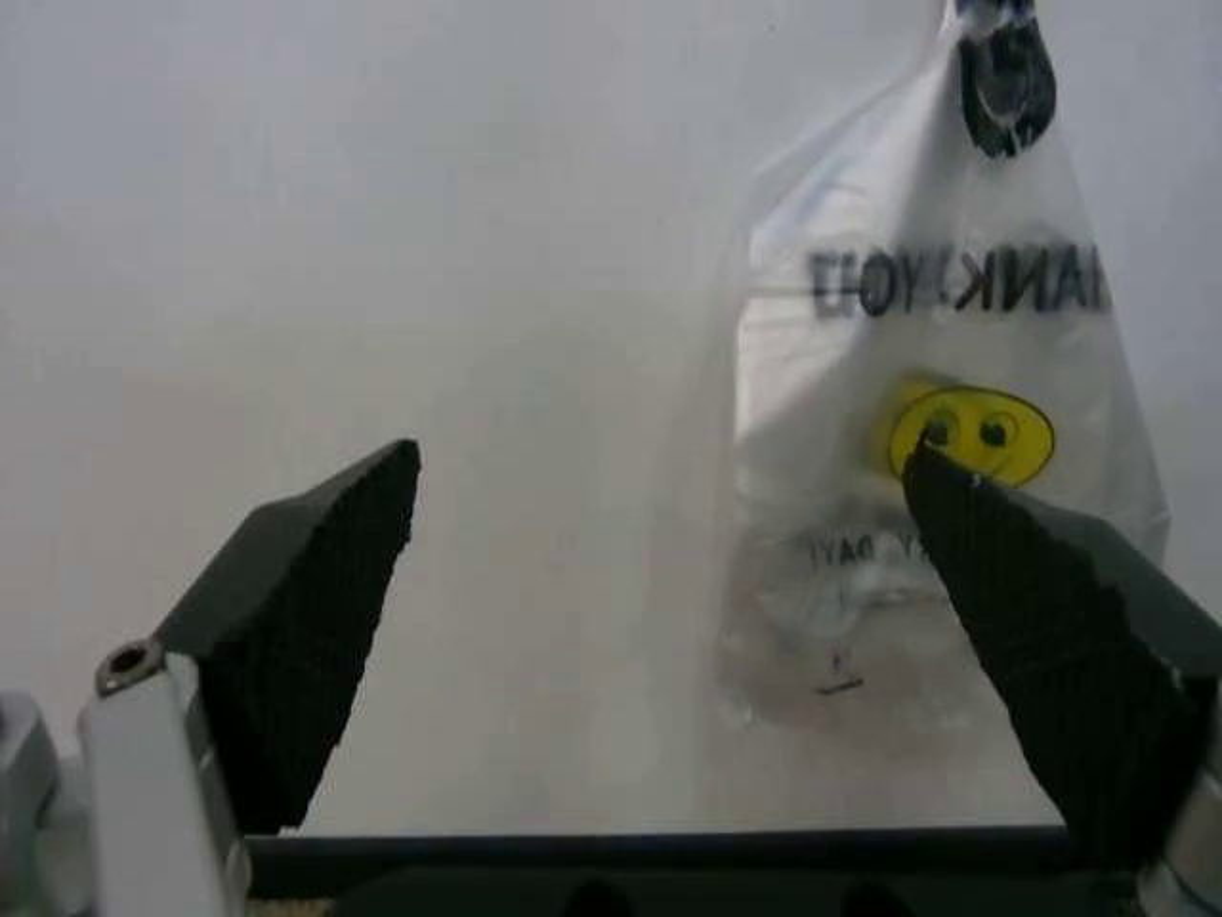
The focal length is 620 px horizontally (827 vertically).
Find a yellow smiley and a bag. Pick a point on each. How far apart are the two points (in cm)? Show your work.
Yellow smiley: at (990, 430), depth ≈ 42.3 cm
Bag: at (927, 285), depth ≈ 40.8 cm
Difference across the image ≈ 8.8 cm
Depth difference = 42.3 − 40.8 = 1.5 cm
Total distance = √(difference across the image² + depth difference²) = √(8.8² + 1.5²) = 8.9 cm
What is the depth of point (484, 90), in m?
0.38
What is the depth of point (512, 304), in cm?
41.9
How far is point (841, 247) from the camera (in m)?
0.39
